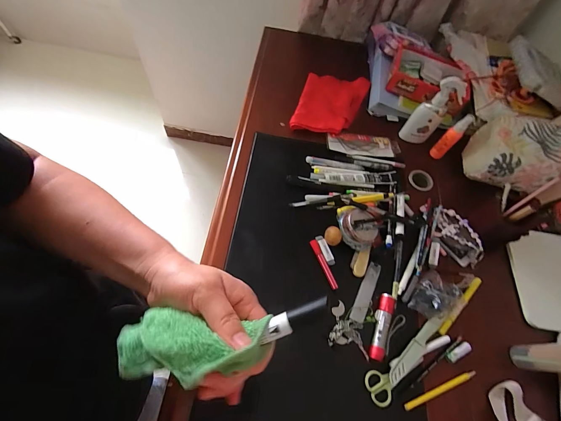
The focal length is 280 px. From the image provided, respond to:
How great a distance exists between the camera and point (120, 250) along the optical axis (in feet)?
0.86

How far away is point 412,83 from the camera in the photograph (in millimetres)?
707

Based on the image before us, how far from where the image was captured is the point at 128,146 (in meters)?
1.73

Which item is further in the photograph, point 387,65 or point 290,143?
point 387,65

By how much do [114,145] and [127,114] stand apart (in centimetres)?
21.3

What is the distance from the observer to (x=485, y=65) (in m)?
0.74

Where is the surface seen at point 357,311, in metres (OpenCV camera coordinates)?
(0.140, 0.185, 0.516)

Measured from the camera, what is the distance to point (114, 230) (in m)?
0.27

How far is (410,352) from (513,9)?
3.066ft

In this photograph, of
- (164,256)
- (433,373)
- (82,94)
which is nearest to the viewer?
(164,256)

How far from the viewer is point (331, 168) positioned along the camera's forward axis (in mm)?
651

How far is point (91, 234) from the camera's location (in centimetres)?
26.8

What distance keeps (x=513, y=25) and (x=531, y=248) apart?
66.5 cm

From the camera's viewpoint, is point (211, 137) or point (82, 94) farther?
point (82, 94)

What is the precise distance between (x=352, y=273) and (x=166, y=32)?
1.15 metres

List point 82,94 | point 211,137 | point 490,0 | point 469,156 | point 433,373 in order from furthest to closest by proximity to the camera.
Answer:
point 82,94 → point 211,137 → point 490,0 → point 469,156 → point 433,373

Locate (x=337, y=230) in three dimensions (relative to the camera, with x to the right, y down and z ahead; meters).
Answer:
(0.113, 0.040, 0.560)

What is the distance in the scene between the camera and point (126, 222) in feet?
0.92

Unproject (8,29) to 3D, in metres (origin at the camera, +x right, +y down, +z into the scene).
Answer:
(-1.581, -1.054, 1.643)

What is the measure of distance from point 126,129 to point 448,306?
1925 mm

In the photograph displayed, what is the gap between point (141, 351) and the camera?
0.22m

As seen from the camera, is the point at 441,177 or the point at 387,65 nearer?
the point at 441,177

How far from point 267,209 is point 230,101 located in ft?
3.17
